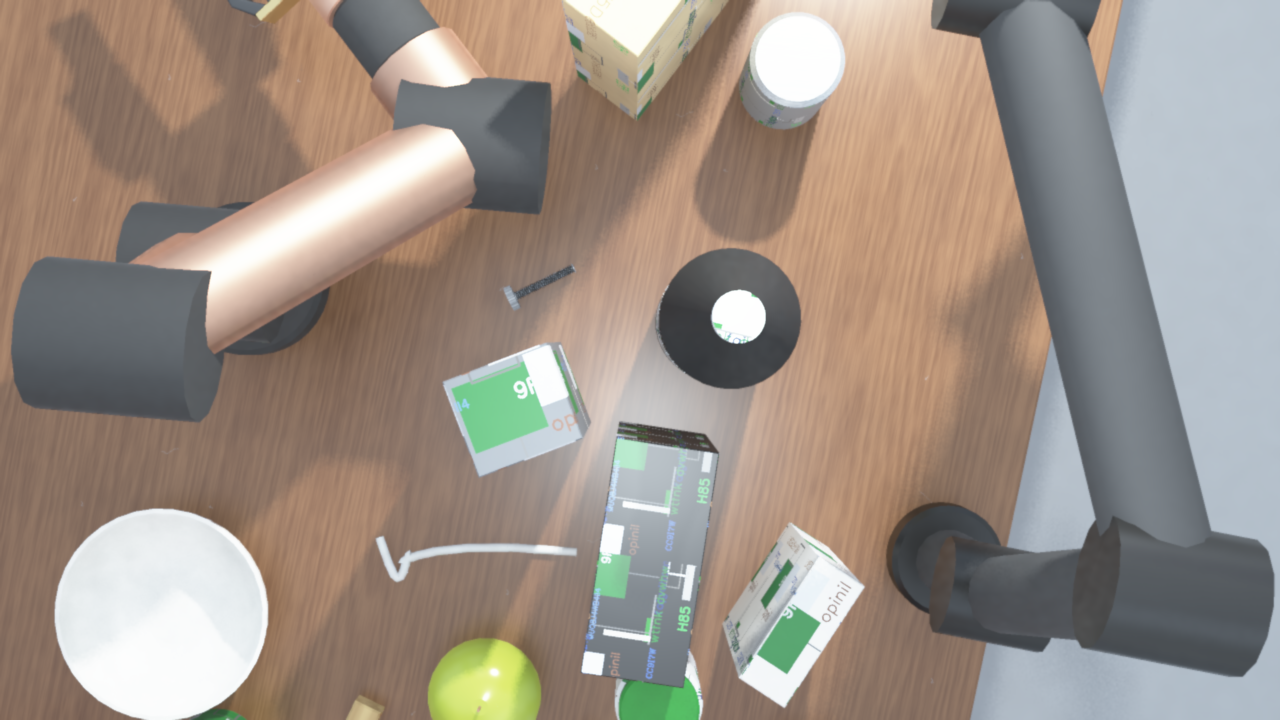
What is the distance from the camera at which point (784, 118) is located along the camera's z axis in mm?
1155

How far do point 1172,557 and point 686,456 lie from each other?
376 millimetres

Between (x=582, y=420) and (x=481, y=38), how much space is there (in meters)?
0.322

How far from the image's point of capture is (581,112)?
47.91 inches

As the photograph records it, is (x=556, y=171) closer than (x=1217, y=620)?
No

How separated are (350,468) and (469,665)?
18.2 cm

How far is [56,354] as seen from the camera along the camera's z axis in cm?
87.1

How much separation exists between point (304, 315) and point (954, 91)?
522 millimetres

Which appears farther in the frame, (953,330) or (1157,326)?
(953,330)

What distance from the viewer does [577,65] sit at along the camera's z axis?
3.809 feet

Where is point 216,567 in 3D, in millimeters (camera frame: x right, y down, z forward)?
(-325, 159, 1215)

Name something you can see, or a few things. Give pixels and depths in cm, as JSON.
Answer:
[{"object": "box", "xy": [789, 613], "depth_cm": 102.4}, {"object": "bottle", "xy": [729, 318], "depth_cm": 90.8}]

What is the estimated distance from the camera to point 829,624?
1024 millimetres

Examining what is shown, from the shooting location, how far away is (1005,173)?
1.219 metres

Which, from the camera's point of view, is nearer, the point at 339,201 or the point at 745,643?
the point at 339,201

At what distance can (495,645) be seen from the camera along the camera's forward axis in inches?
46.16

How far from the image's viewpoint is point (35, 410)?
1.219m

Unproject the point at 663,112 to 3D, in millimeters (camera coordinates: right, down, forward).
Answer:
(18, -190, 1217)
